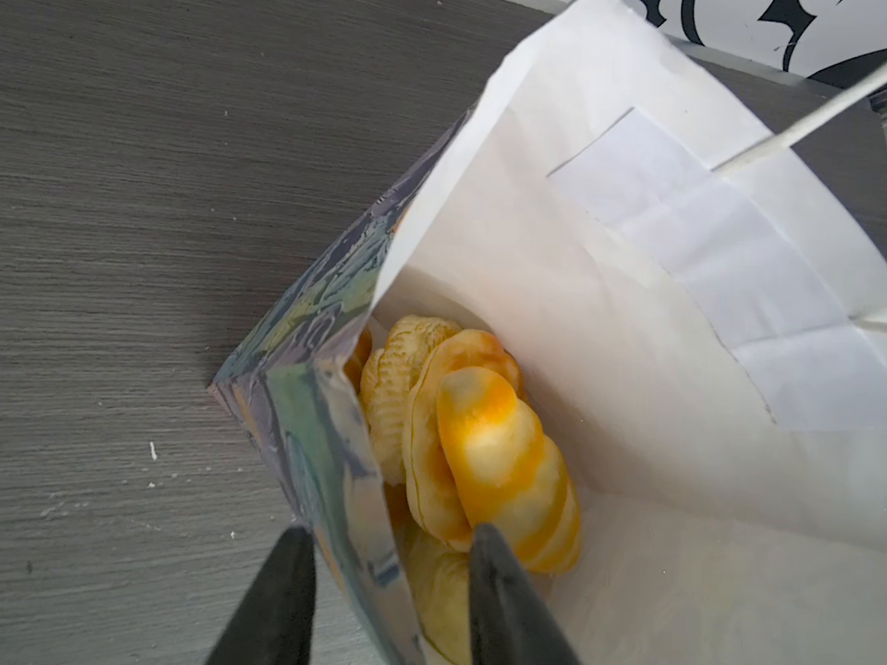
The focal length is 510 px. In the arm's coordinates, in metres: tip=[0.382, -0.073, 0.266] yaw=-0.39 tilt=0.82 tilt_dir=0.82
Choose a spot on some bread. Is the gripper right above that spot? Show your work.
Bread: pixel (517, 491)
Spot straight below the gripper: (369, 558)
Error right in the picture ≈ 0.090 m
Error up in the picture ≈ 0.001 m
Picture right, in the arm's axes = (cos(yaw), sin(yaw)) = (cos(-0.39), sin(-0.39)) = (0.925, -0.380)
Picture up, in the arm's axes = (-sin(yaw), cos(yaw)) = (0.380, 0.925)
Move = error right × picture right + error up × picture up = 0.090 × (0.925, -0.380) + 0.001 × (0.380, 0.925) = (0.084, -0.033) m
Goal = tip + move = (0.382, -0.073) + (0.084, -0.033) = (0.466, -0.106) m
Distance to move = √(0.084² + (-0.033)²) = 0.090 m
Lined up (within 0.02 m)? 0.090 ≥ 0.02, so no
